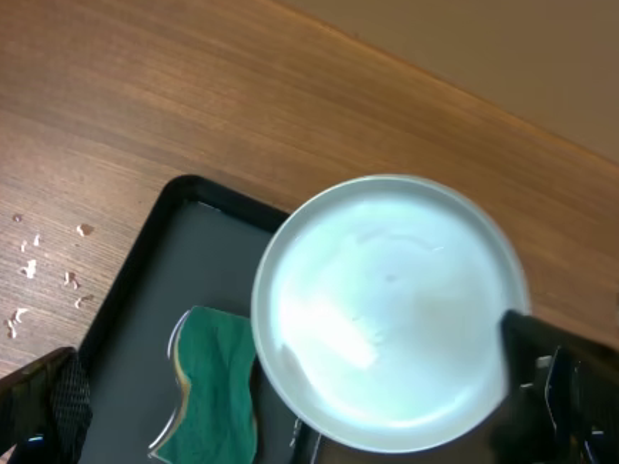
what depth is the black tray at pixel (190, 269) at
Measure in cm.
40.1 cm
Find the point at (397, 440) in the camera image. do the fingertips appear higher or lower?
higher
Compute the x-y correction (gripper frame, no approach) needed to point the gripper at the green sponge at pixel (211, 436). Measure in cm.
left: 7.7 cm / down: 22.4 cm
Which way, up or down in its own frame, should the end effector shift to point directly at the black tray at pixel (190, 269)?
down
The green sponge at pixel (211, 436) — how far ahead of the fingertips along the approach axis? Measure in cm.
15.6 cm
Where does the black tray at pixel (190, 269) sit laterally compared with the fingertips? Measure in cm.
left: 11.1 cm
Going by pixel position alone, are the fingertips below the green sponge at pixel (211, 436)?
no
